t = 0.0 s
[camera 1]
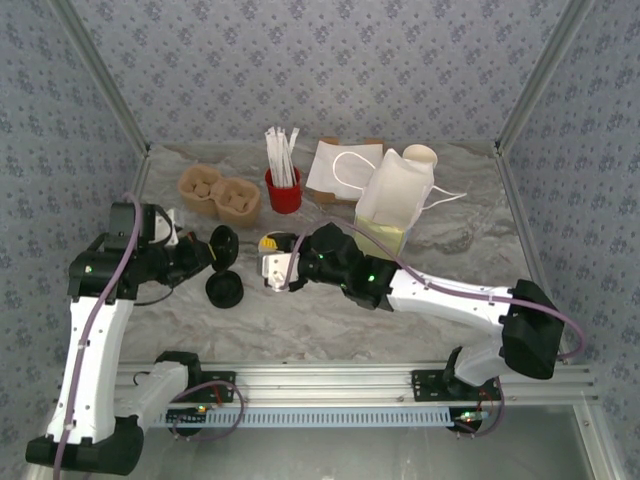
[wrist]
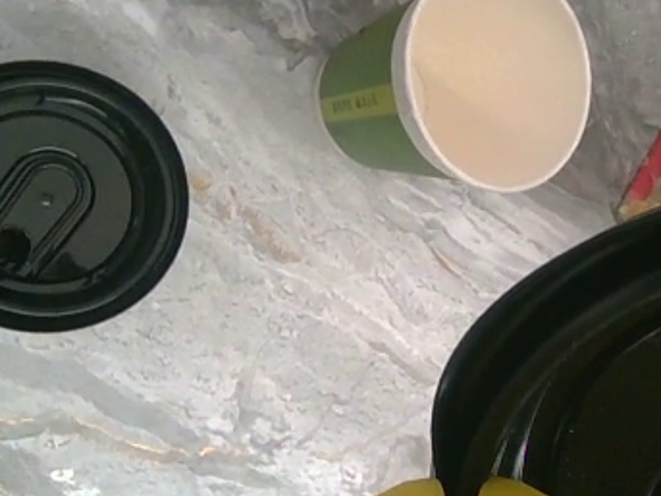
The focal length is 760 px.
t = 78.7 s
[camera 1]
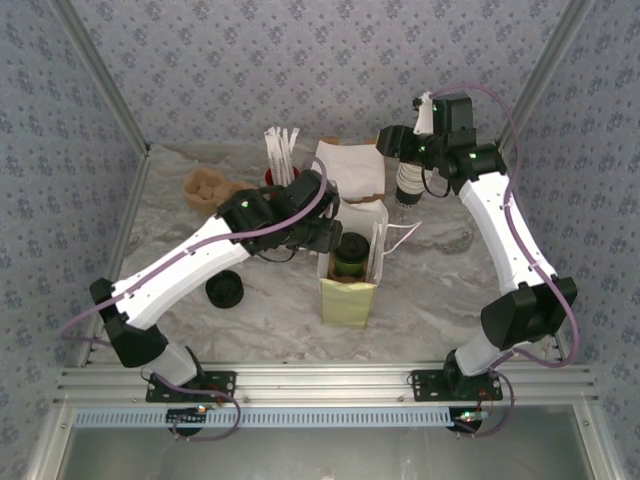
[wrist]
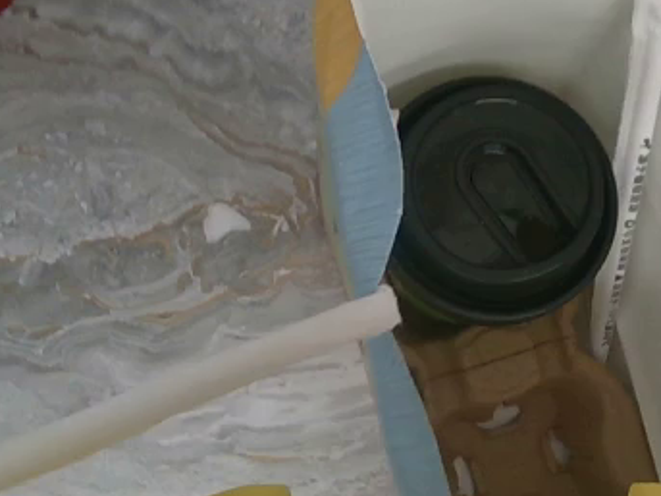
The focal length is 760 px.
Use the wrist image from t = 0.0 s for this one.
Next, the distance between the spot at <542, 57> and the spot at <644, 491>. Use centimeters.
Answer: My estimate is 22.7 centimeters.
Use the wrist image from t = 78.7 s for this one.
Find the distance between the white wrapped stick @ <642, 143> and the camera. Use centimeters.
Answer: 24.3 centimeters or so.
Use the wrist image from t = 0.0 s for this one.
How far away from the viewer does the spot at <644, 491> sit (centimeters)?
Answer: 11.3 centimeters.
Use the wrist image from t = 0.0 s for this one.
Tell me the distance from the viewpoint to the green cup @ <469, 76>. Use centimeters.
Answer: It's roughly 31.8 centimeters from the lens.
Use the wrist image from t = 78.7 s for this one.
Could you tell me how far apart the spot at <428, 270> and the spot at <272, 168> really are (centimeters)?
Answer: roughly 15.1 centimeters
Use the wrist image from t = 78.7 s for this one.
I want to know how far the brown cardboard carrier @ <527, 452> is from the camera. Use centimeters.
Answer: Roughly 34.9 centimeters.
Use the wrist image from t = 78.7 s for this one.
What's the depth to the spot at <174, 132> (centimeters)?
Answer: 38.2 centimeters or so.
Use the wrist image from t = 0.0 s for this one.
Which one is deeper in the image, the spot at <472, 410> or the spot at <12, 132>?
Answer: The farther one is the spot at <12, 132>.
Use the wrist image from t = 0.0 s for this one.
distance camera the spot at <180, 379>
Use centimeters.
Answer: Estimated at 34.8 centimeters.
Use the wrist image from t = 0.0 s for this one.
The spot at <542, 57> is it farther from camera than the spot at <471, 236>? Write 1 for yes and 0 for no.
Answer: 0
